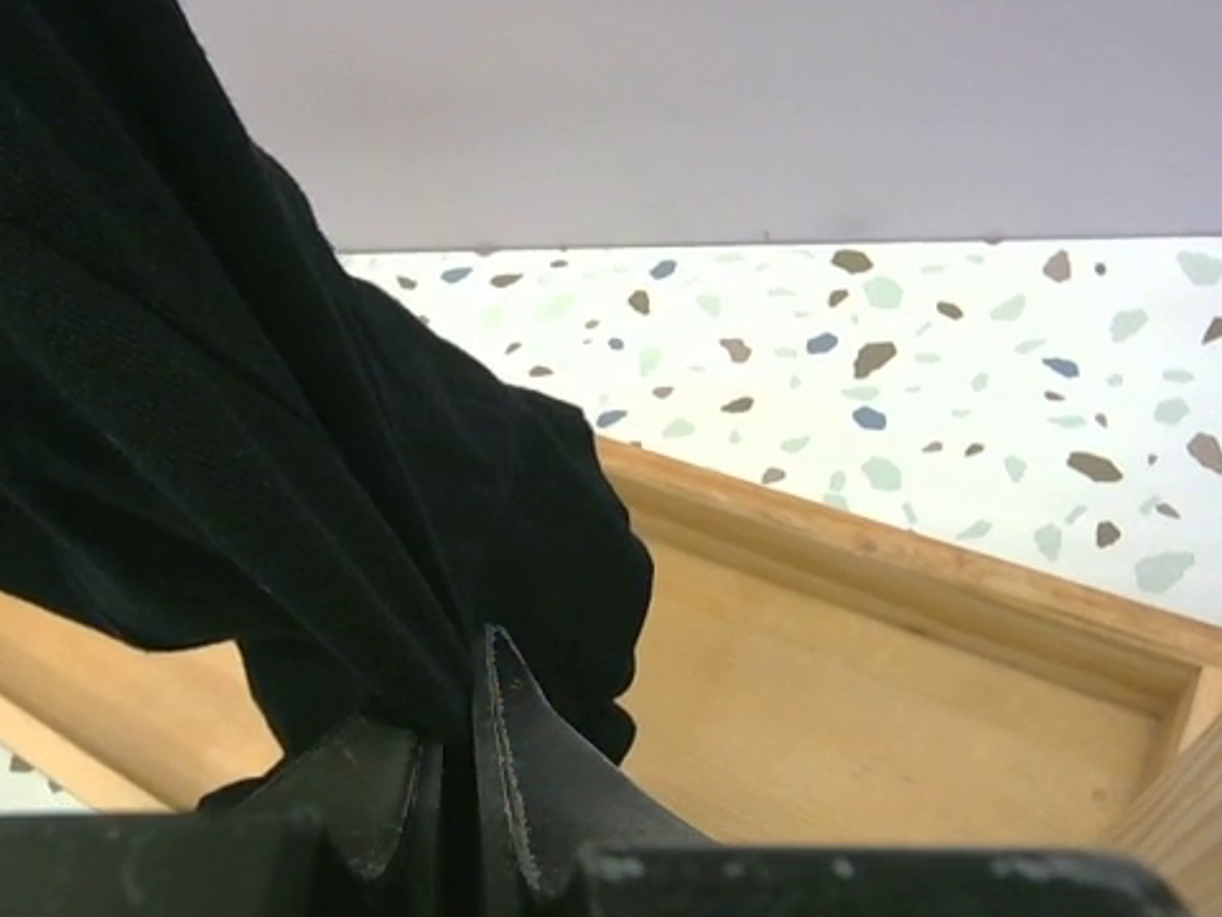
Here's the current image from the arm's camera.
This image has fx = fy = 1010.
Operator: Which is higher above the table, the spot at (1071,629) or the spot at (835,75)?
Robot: The spot at (835,75).
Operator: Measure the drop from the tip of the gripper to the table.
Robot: 26.3 cm.
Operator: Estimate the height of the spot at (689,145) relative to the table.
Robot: 6.2 cm.
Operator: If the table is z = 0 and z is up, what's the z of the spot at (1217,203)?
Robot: 1.7 cm.
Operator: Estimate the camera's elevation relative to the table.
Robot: 39.2 cm.
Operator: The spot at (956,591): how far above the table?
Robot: 4.6 cm.
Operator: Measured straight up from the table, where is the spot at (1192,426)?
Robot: 0.0 cm.
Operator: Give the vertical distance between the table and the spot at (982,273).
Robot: 0.0 cm.
